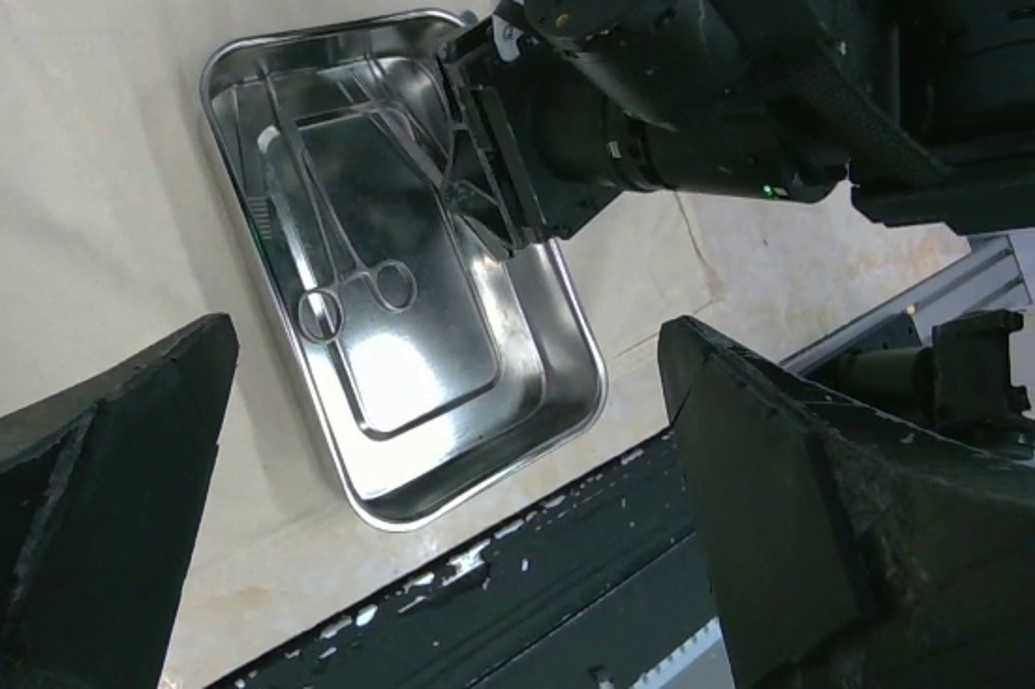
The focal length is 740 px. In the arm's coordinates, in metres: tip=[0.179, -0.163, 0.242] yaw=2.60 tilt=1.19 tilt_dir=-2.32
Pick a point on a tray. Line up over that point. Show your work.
Tray: pixel (444, 372)
Where the gripper would land: (234, 396)
Gap right in the picture: about 0.111 m
Gap up in the picture: about 0.017 m
Picture right, in the arm's axes = (cos(yaw), sin(yaw)) = (cos(2.60), sin(2.60)) = (-0.857, 0.516)
Picture up, in the arm's axes = (-sin(yaw), cos(yaw)) = (-0.516, -0.857)
Move = gap right * picture right + gap up * picture up = 0.111 * (-0.857, 0.516) + 0.017 * (-0.516, -0.857) = (-0.104, 0.043) m
Goal = tip + move = (0.179, -0.163) + (-0.104, 0.043) = (0.075, -0.120) m
Length of the move = sqrt((-0.104)^2 + 0.043^2) = 0.113 m
Lined up before moving (within 0.02 m)? 0.113 >= 0.02, so no
